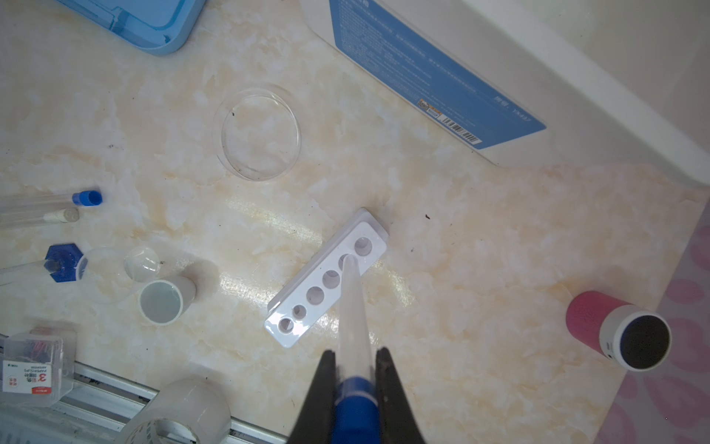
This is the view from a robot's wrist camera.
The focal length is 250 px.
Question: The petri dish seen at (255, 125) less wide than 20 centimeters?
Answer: Yes

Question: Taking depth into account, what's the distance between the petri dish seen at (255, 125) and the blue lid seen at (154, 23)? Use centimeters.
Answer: ~13.7 centimeters

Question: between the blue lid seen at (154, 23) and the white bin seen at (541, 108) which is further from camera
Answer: The blue lid

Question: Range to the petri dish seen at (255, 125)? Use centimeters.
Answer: ~27.6 centimeters

